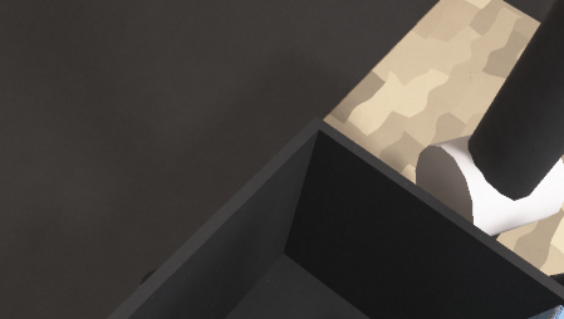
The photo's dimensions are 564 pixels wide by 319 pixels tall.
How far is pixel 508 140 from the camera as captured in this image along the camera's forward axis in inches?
19.74

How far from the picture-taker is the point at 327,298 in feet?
2.331

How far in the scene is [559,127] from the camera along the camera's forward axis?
18.41 inches

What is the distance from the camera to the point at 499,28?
98.9 centimetres

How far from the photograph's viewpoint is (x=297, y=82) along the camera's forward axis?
203.7cm

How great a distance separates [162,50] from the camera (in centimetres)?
203.7

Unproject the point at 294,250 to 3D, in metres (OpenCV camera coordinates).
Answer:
(0.014, 0.093, 0.714)

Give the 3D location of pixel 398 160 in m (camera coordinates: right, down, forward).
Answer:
(0.141, 0.001, 0.825)

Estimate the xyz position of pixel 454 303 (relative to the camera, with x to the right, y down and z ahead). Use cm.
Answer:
(14.8, 12.4, 59.0)

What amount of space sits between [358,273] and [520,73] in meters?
0.272

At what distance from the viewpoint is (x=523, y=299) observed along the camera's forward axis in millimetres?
526

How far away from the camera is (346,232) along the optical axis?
0.630m

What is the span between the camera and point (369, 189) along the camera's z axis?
56.3cm
